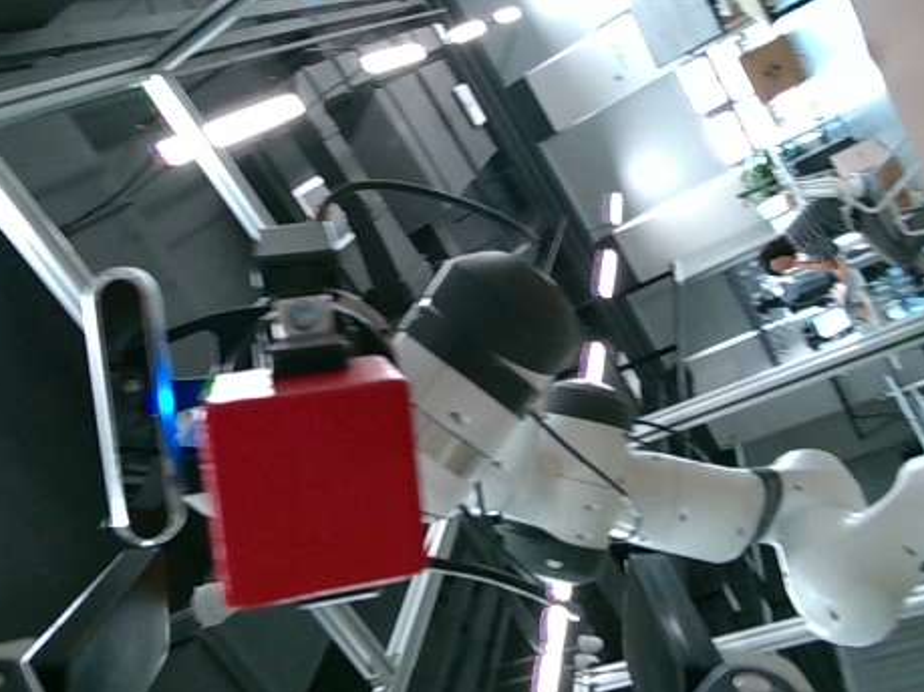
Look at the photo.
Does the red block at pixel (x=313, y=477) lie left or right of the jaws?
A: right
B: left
B

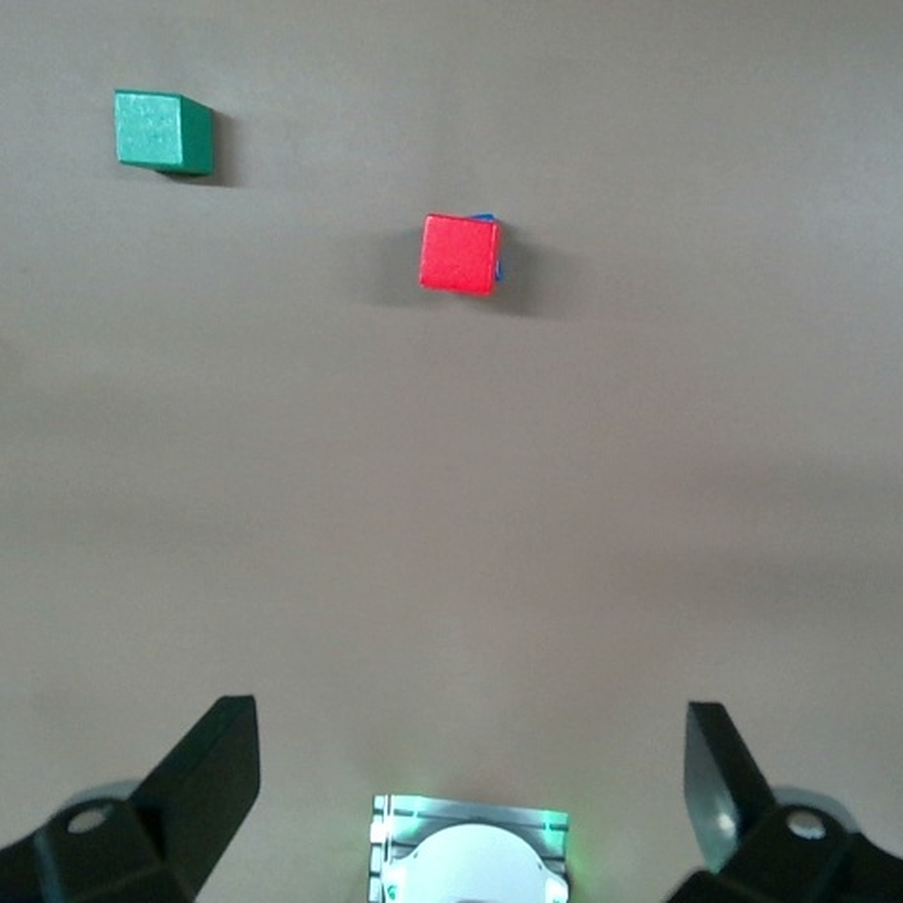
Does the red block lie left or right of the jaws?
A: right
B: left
B

